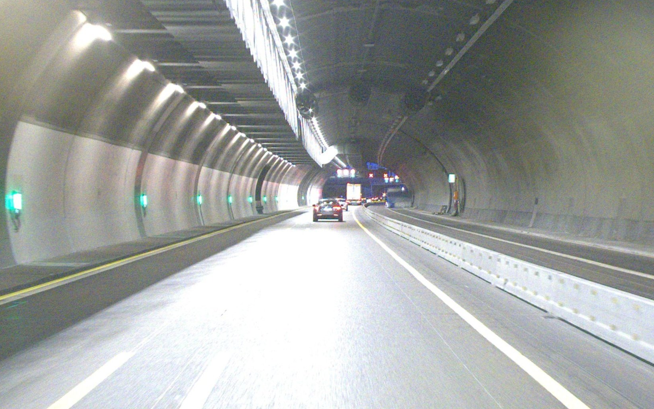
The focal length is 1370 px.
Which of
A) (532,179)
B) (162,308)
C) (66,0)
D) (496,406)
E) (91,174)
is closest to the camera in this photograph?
(496,406)

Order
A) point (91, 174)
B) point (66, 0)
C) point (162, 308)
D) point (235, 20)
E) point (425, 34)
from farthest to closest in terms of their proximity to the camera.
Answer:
point (425, 34), point (91, 174), point (235, 20), point (66, 0), point (162, 308)

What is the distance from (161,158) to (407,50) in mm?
16710

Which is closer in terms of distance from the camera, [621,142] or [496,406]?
[496,406]

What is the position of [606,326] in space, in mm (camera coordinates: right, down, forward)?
(2994, 1295, 14584)

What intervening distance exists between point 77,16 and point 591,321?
558 inches

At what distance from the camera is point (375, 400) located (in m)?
10.3

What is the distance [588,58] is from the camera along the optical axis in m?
43.3

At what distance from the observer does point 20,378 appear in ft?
38.0

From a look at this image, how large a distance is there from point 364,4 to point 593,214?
1370 cm

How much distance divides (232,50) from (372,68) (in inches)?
1425

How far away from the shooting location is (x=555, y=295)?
1813 cm

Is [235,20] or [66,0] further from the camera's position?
[235,20]

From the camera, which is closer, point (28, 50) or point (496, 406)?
point (496, 406)

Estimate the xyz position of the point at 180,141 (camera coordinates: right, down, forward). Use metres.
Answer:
(-5.59, -2.38, 52.24)

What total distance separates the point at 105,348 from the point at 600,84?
3368 centimetres

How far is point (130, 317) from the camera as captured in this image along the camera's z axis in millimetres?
17259

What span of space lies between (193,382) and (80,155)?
23691 millimetres

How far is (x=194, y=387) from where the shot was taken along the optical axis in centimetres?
1114

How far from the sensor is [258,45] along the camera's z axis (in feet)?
107

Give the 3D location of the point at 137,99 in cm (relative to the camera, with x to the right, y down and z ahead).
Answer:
(-534, -295, 3856)

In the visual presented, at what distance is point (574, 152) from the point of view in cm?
5786

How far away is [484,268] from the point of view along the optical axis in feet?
87.2
